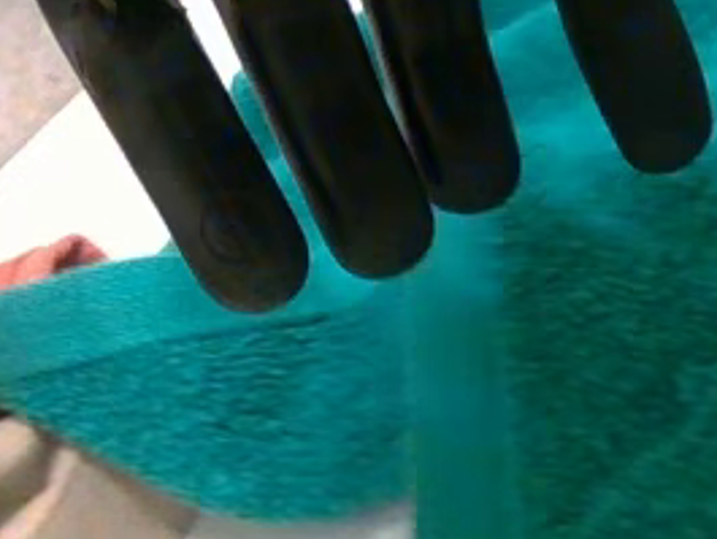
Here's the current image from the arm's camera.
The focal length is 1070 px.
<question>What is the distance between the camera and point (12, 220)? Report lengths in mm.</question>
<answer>549 mm or so.</answer>
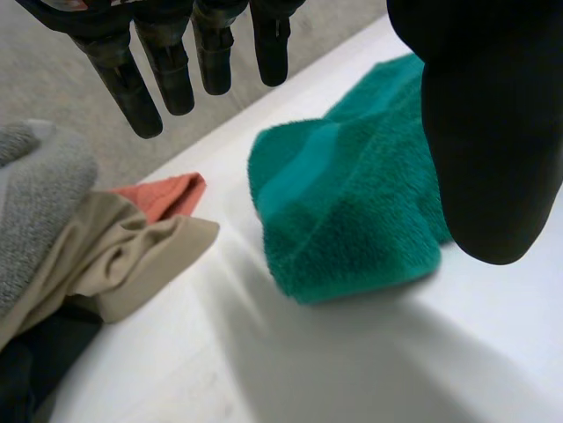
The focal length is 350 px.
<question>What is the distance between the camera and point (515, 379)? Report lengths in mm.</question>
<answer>119 mm or so.</answer>
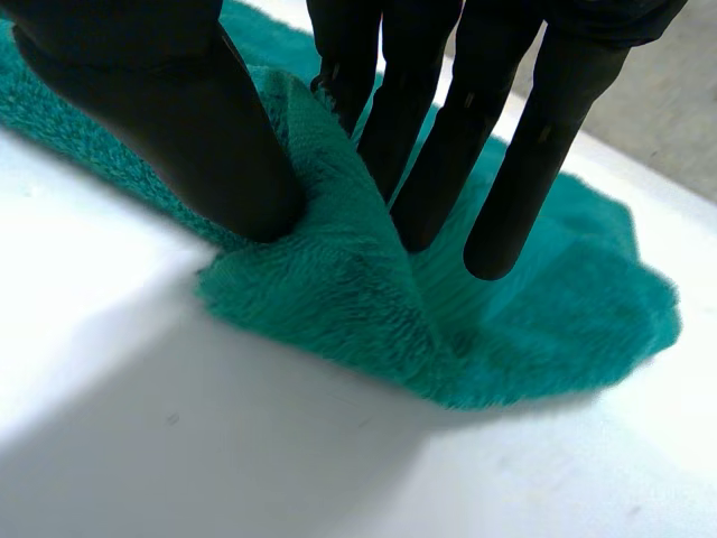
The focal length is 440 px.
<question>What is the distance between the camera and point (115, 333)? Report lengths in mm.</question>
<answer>112 mm or so.</answer>
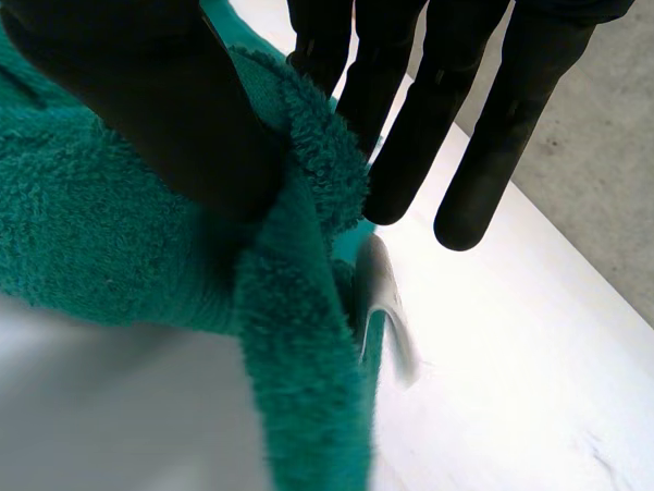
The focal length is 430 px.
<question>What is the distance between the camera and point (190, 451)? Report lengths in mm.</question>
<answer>148 mm or so.</answer>
